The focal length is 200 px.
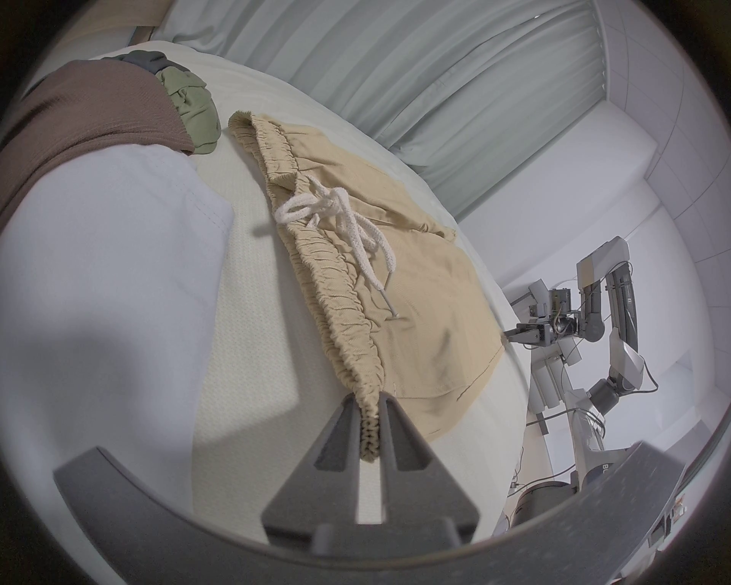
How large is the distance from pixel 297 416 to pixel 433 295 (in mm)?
197

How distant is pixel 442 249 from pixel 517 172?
2275mm

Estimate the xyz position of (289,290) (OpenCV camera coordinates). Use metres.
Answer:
(-0.046, -0.002, 0.115)

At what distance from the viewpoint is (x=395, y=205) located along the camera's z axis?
0.222m

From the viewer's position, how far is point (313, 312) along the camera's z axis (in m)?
0.108

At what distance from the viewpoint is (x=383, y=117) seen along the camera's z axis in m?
0.967

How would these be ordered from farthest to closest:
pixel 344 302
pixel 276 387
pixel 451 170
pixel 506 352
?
pixel 451 170 → pixel 506 352 → pixel 344 302 → pixel 276 387

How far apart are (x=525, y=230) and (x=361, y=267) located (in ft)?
7.537

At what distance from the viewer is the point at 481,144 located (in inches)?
48.91

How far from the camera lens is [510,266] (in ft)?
5.788

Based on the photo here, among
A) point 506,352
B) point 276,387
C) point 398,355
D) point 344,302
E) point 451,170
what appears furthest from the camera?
point 451,170

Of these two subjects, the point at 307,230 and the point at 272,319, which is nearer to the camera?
the point at 272,319

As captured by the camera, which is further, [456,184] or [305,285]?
[456,184]

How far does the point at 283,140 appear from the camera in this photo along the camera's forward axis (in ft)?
0.494

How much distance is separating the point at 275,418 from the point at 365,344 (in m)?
0.057

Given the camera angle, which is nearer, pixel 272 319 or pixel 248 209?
pixel 272 319

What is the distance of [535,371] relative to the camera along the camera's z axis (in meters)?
1.761

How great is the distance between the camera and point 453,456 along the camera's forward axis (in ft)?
0.397

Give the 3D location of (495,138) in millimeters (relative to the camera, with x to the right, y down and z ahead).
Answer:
(1081, -1288, 1189)

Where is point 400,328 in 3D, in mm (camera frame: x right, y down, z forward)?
(28, 28, 154)

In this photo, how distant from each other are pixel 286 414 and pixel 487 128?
1943 millimetres

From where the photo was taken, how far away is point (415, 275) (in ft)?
0.745

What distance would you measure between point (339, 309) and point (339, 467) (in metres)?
0.073
